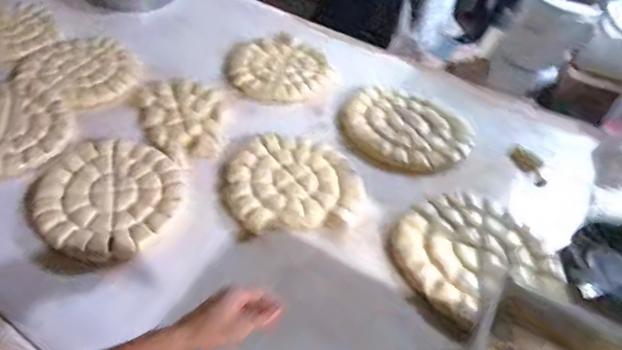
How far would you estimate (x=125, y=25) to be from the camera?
1.327m

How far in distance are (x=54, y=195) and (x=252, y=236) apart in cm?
36.5

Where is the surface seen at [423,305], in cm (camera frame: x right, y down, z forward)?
(17.9, 21.4, 74.9)

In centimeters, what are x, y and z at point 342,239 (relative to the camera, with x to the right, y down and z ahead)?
(5.4, 11.8, 81.7)

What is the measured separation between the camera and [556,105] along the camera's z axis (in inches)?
100.26

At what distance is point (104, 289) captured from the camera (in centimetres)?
67.8

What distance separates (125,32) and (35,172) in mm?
717

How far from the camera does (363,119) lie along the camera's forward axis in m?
1.074

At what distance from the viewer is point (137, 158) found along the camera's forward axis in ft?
2.757

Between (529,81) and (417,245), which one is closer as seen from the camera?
(417,245)

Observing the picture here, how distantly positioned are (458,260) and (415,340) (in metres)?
0.194

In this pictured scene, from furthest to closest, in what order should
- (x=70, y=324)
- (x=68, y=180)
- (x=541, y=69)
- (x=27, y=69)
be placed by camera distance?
(x=541, y=69) > (x=27, y=69) > (x=68, y=180) > (x=70, y=324)

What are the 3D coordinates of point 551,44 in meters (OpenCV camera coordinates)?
(1.210, -0.665, 2.475)

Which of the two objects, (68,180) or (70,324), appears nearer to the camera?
(70,324)

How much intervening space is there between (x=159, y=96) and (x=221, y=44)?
1.546 ft

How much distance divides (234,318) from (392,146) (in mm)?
651

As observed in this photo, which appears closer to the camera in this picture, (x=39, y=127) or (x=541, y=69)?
(x=39, y=127)

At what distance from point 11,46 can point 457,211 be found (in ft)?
3.670

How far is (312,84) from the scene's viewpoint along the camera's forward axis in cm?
115.3

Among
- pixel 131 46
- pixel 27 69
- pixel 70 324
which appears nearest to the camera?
pixel 70 324

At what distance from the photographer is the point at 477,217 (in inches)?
35.58

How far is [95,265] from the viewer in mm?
692

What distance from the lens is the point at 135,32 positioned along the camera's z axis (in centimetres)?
134.0
